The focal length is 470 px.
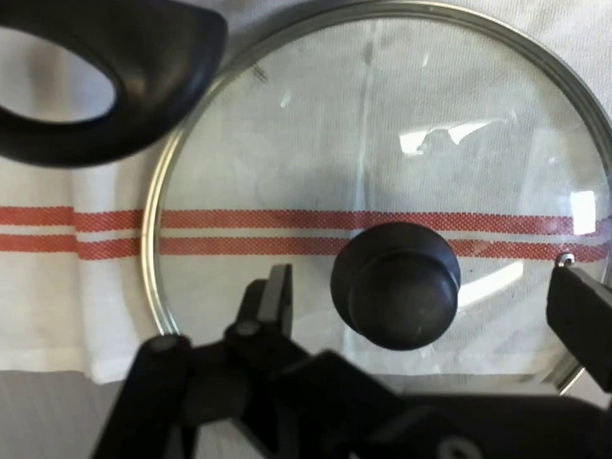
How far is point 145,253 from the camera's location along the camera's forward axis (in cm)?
23.9

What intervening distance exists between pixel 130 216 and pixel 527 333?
219 millimetres

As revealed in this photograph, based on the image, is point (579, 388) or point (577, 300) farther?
point (579, 388)

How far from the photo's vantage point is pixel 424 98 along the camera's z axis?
22.2 cm

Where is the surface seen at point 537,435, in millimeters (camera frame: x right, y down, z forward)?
(43, 38, 83)

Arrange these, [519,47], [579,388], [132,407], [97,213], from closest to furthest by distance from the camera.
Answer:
[132,407]
[519,47]
[97,213]
[579,388]

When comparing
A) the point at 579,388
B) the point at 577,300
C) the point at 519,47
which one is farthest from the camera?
the point at 579,388

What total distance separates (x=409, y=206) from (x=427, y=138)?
0.114ft

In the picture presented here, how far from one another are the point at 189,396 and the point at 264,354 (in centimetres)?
1.8

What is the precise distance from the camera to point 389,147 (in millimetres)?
228

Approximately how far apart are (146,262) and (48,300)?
5.8 centimetres

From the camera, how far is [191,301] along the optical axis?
251mm

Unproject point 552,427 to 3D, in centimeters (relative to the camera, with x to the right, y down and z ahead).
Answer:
(4.6, 3.7, 8.5)

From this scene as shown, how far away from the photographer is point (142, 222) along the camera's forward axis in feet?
0.78

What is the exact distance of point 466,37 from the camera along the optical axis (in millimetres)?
215

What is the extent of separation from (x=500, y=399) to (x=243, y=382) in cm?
5.8

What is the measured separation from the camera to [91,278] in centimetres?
24.4

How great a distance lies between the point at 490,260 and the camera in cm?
24.2

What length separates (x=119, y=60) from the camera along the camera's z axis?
0.14 m

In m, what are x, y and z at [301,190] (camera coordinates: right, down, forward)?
(-0.002, -0.019, 0.235)

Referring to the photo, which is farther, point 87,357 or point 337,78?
point 87,357

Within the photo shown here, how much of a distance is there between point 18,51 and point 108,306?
127 mm

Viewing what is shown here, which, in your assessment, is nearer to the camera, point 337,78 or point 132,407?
point 132,407
